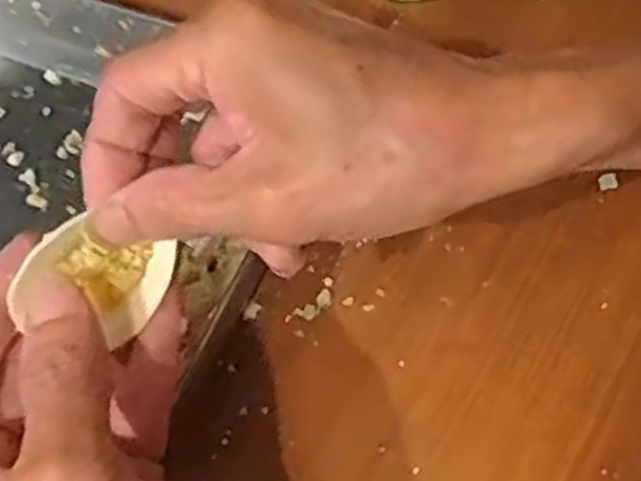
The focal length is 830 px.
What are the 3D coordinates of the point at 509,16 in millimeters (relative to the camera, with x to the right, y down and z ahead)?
(91, -108, 387)

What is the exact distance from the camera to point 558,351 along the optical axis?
1.043 ft

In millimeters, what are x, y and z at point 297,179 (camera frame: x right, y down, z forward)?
(-6, -17, 239)

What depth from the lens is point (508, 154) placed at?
9.55 inches

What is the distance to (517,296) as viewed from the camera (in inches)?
12.99

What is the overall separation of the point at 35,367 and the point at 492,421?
160mm

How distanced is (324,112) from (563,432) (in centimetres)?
15.8

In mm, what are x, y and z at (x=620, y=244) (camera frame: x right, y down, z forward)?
(123, 2, 326)

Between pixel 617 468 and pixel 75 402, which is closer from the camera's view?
pixel 75 402

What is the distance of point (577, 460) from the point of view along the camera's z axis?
0.994 ft

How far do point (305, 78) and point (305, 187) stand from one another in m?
0.03

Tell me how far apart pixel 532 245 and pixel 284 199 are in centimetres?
13.6

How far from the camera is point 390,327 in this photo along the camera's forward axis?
1.121 ft

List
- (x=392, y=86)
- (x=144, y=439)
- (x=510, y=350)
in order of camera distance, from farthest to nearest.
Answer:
(x=510, y=350) > (x=144, y=439) > (x=392, y=86)

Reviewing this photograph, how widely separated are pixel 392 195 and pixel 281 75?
0.05 metres

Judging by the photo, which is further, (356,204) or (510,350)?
(510,350)

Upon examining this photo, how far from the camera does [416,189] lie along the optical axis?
0.24m

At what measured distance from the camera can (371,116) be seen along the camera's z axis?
235 mm

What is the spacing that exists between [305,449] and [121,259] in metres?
0.10

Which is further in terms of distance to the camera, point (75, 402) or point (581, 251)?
point (581, 251)

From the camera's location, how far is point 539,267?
33.1 centimetres

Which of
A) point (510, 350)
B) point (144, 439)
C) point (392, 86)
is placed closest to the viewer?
point (392, 86)

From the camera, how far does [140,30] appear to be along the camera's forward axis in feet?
1.26
